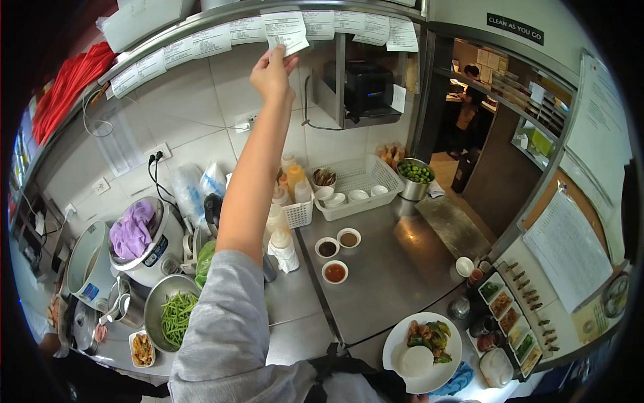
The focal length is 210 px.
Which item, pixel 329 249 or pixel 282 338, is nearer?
pixel 282 338

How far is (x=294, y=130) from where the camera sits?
787 millimetres

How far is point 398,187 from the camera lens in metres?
0.848

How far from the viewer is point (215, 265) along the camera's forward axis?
0.237 m

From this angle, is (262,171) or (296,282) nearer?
(262,171)

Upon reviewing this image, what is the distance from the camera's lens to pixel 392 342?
47.6cm

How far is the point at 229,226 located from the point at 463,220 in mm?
937

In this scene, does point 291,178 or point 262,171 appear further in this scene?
point 291,178

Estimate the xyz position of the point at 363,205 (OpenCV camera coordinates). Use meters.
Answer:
(0.163, -0.020, 0.834)

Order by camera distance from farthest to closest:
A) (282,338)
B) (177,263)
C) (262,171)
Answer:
(177,263) → (282,338) → (262,171)

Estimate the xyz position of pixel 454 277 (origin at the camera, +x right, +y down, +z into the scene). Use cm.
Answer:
(49.7, 25.4, 64.1)

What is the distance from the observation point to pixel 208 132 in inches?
25.49

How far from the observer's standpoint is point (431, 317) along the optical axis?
0.511 m

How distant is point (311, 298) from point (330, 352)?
1.217 feet

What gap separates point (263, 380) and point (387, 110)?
2.132ft

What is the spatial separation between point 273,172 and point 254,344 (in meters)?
0.239

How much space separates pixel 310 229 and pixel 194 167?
0.550 m

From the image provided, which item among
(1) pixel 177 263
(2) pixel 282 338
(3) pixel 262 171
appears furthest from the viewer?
(1) pixel 177 263

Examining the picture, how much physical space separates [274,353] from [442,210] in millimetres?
886

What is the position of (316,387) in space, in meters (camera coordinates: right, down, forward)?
(-0.009, 0.216, 0.184)

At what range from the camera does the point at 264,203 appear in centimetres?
30.4

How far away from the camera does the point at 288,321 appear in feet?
1.885

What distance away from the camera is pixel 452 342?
0.444m
